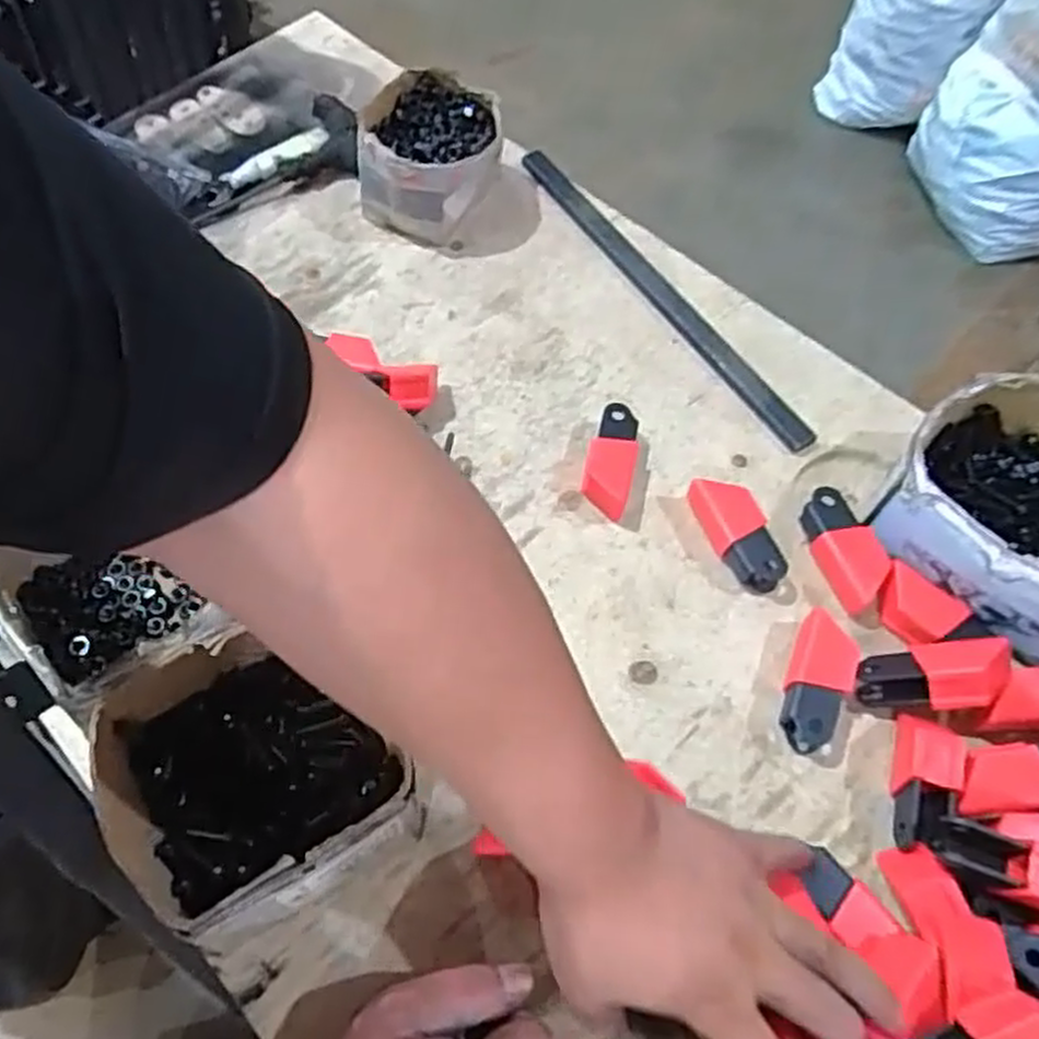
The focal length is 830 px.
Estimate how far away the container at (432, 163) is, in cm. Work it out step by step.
Edges: (430, 69), (430, 245)
Physical span ≈ 15.3 cm
Span in the image = 245 - 69 = 176 px
Distance from the camera = focal length * physical span / span in the image = 830 * 15.3 / 176 = 72.2 cm
